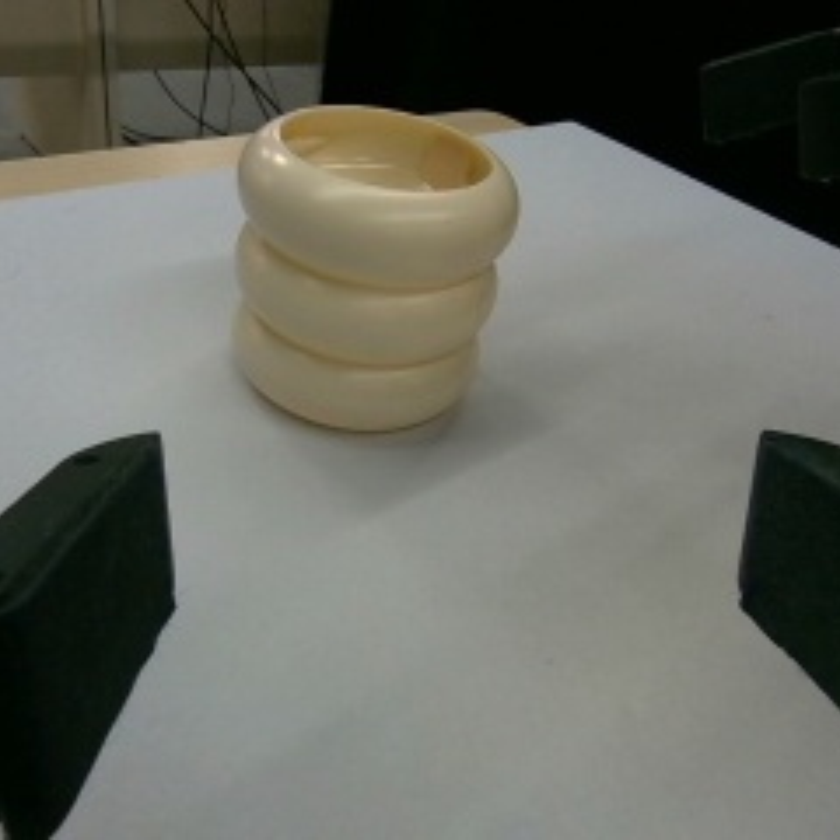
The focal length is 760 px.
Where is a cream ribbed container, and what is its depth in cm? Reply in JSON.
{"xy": [376, 194], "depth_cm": 25.0}
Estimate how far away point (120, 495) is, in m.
0.083
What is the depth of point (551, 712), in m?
0.226
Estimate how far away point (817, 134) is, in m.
0.177
